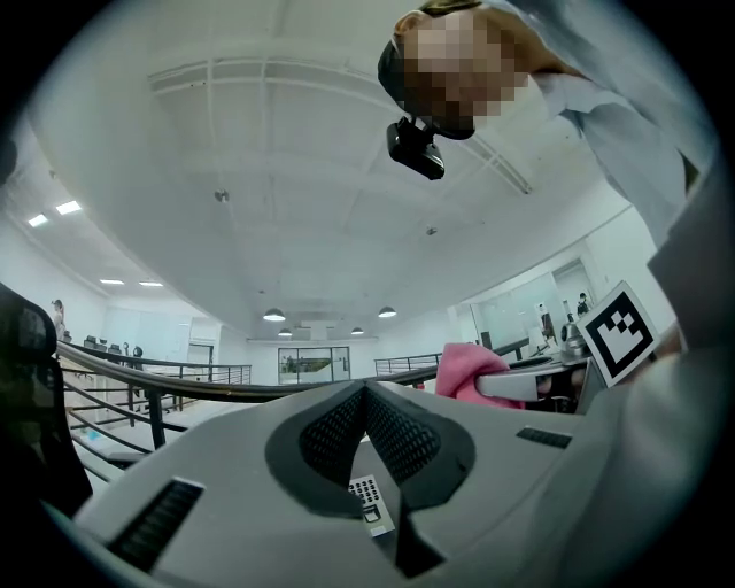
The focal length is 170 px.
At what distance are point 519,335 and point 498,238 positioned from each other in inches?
116.56

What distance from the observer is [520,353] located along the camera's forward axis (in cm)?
146.4

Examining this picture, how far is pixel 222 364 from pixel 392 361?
233.34 inches

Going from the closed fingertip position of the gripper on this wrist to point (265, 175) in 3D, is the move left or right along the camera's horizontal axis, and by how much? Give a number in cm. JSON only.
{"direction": "left", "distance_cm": 149.9}

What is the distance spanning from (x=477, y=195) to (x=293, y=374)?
794.2 cm

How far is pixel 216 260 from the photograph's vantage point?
3.007 meters

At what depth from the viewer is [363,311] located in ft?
23.933

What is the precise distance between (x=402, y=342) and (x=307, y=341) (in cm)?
380.0

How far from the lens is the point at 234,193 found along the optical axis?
2110 mm

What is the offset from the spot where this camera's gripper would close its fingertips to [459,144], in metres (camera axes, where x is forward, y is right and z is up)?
(1.538, 1.142, 1.963)

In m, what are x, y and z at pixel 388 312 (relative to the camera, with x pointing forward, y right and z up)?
(4.748, 0.534, -0.525)

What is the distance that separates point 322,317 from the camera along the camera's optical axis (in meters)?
6.998

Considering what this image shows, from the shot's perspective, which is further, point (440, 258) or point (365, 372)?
point (365, 372)

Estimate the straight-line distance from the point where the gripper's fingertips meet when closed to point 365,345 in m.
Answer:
7.631

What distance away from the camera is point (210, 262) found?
284.1cm

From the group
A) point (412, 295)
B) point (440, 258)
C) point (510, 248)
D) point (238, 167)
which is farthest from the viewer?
point (412, 295)

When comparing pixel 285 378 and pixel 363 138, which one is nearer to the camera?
pixel 363 138

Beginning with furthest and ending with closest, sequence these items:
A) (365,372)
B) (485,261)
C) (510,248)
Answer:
1. (365,372)
2. (485,261)
3. (510,248)

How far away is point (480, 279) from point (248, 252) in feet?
17.052

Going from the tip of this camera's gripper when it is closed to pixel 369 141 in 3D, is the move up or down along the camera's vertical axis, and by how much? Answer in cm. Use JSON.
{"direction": "up", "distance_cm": 201.5}

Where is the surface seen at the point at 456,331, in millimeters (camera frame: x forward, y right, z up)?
(4444, 2400, -1032)

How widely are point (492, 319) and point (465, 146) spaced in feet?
15.941

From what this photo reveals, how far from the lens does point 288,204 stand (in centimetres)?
258.8

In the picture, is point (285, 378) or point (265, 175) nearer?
point (265, 175)

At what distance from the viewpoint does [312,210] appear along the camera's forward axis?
2798mm

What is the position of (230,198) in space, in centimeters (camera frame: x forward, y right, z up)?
(215.9, -225.6, 156.0)

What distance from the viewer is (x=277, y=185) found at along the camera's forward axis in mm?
2207
